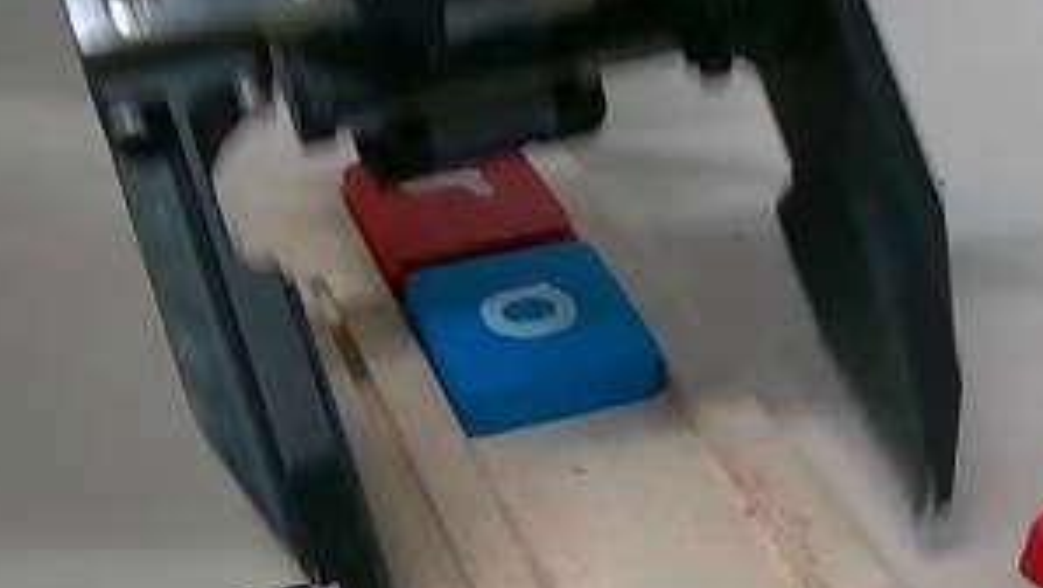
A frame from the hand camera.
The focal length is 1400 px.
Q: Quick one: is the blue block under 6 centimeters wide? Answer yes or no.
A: yes
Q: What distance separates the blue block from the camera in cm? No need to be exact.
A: 20 centimeters
